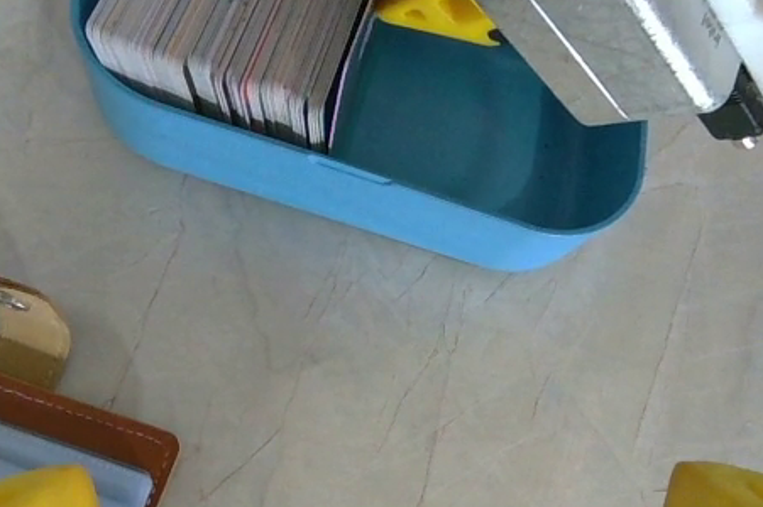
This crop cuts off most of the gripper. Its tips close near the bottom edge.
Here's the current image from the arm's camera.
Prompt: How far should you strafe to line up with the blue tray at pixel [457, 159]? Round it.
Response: 0.03 metres right

